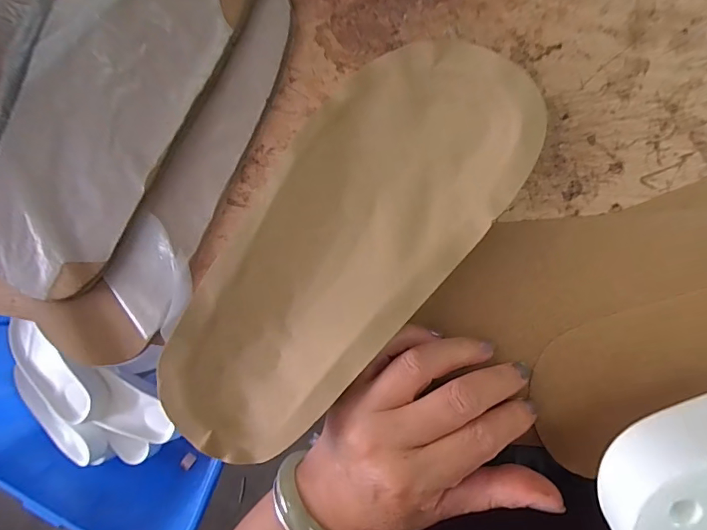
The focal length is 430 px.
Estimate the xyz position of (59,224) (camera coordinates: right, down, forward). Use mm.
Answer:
(-173, -24, 265)

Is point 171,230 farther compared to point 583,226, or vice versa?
point 171,230

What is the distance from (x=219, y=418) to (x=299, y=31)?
0.729ft

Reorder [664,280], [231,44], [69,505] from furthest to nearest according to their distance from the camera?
[69,505] > [231,44] > [664,280]

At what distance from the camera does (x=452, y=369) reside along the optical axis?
21.1 centimetres

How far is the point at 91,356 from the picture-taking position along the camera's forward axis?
26.9 cm

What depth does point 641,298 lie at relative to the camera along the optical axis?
21.9 centimetres

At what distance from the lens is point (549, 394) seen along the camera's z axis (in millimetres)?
229

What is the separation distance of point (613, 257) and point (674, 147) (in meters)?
0.064

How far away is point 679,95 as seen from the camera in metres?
0.216

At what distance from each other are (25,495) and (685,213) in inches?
39.74

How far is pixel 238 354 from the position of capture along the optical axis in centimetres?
24.1

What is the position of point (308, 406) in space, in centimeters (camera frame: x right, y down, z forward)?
(-2.2, 7.1, 21.7)

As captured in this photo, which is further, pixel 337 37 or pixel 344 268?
pixel 337 37

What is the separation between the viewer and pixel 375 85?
21.9 centimetres

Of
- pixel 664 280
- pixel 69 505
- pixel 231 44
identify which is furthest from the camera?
pixel 69 505

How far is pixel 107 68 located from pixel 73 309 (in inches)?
5.74

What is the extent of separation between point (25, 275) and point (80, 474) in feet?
2.307

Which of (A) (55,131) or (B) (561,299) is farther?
(A) (55,131)

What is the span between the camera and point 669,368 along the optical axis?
213 mm

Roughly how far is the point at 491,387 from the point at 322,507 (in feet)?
0.388

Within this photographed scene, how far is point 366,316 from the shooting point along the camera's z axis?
0.213 m

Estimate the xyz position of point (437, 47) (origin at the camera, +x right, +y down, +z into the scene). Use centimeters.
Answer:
(4.1, -10.5, 20.7)
